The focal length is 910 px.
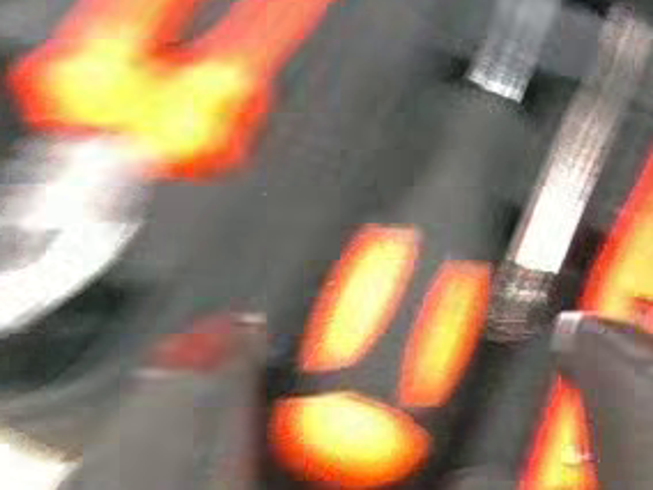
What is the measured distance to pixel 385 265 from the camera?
0.164m

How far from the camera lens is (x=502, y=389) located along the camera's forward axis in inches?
6.21

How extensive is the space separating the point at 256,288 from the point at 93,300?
0.031 metres

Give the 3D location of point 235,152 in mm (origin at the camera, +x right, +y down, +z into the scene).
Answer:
(-18, -18, 182)

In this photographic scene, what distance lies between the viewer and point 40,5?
0.212 meters

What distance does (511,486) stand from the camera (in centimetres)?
14.1

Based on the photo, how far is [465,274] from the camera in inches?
6.44

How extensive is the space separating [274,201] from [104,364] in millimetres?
43

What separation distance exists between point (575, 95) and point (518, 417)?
73 mm

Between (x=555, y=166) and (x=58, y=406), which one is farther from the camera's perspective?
(x=555, y=166)

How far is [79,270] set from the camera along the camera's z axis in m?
0.169

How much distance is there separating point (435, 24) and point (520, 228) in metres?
0.052

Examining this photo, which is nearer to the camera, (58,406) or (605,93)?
(58,406)

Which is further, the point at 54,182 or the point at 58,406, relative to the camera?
the point at 54,182

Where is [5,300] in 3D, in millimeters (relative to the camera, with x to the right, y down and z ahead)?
(-58, 10, 165)

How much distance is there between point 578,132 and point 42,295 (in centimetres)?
10.9

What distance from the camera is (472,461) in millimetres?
149

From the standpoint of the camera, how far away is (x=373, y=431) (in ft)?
0.483

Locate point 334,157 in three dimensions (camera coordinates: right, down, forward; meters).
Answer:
(0.001, -0.017, 0.176)

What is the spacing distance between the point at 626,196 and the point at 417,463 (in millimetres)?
68

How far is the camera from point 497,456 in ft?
0.485
